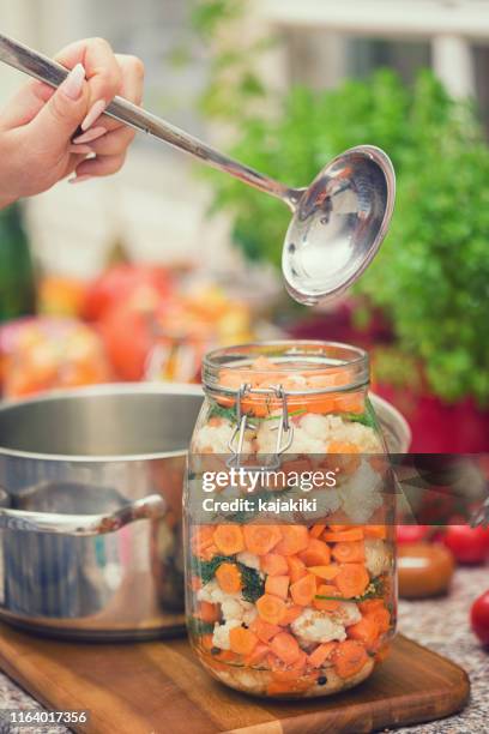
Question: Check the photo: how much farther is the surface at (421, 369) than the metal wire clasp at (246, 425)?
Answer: 44.5 centimetres.

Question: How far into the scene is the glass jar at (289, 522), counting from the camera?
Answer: 106.6 centimetres.

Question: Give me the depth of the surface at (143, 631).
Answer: 121.5 centimetres.

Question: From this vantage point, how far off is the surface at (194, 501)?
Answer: 110.9 centimetres.

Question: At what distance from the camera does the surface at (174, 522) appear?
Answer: 121.4 centimetres.

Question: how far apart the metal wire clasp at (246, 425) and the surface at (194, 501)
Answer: 6.1 centimetres.

